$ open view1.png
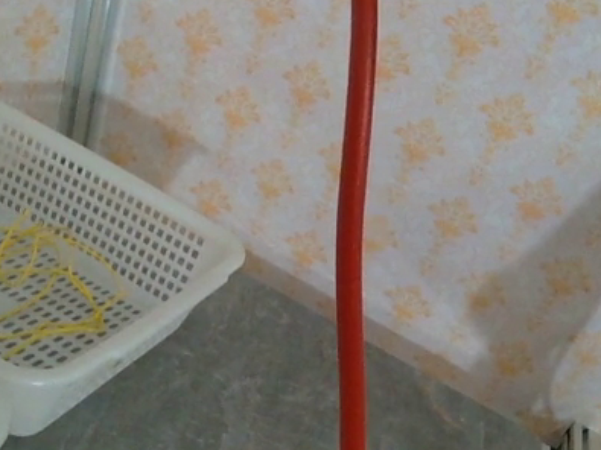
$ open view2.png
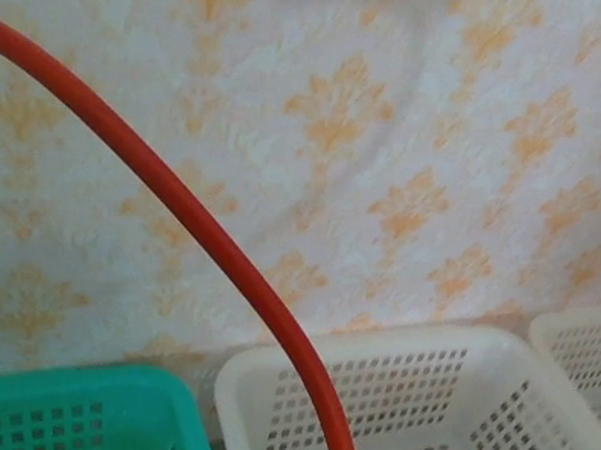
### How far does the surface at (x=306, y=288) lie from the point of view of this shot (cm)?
Depth: 38.8 cm.

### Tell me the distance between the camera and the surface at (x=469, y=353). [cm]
It's roughly 47.1 cm from the lens.

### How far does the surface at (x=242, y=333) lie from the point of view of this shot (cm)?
Maybe 39.6 cm.

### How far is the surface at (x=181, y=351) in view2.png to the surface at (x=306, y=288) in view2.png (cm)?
Approximately 9.0 cm.

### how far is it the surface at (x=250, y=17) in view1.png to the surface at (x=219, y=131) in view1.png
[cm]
That's roughly 13.8 cm.

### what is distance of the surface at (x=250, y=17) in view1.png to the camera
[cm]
About 69.1 cm.

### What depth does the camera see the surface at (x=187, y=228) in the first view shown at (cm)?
Roughly 58.2 cm.

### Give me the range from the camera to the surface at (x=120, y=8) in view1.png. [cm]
I'd estimate 75.2 cm.

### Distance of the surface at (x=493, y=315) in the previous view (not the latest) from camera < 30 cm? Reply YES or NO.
NO

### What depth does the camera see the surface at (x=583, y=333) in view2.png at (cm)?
About 53.2 cm from the camera.

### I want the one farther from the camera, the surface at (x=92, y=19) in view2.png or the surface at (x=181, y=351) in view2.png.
The surface at (x=181, y=351) in view2.png lies farther out.

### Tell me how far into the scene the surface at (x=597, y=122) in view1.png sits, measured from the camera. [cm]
Roughly 58.0 cm from the viewpoint.

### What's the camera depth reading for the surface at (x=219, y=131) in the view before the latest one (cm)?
It's about 75.3 cm away.

